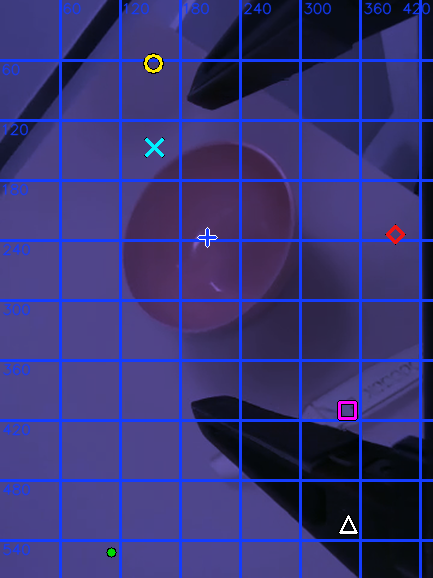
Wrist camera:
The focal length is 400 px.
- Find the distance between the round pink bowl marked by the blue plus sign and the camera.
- ~330 millimeters
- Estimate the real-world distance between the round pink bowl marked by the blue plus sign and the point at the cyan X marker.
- ~139 millimeters
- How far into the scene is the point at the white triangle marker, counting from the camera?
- ~71 millimeters
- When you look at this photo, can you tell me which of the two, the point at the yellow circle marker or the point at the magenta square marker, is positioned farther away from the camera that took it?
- the point at the yellow circle marker
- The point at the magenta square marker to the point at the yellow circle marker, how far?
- ~405 millimeters
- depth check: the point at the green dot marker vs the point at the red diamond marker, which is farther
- the point at the green dot marker
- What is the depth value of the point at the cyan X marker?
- ~404 millimeters
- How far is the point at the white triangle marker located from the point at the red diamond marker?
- ~232 millimeters
